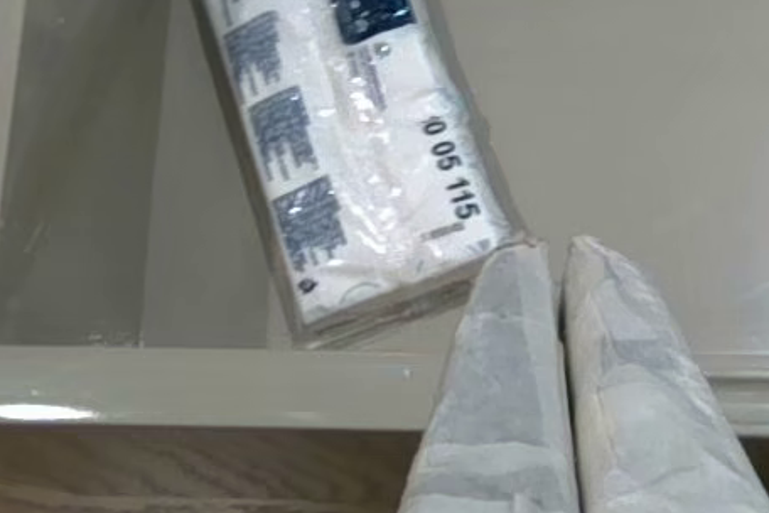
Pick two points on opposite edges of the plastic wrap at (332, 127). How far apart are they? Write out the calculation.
Physical span ≈ 10.5 cm
Edges: (241, 159), (458, 84)
Span in pixels = sqrt((458 - 241)^2 + (159 - 84)^2) = 230 px
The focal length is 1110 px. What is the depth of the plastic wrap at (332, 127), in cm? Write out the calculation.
Distance = focal length * physical span / span in pixels = 1110 * 10.5 / 230 = 50.7 cm
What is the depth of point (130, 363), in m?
0.304
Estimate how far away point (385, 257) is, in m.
0.482
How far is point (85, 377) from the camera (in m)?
0.304
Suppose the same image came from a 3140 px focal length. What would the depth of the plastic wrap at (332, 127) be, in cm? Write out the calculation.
Distance = focal length * physical span / span in pixels = 3140 * 10.5 / 230 = 143.3 cm
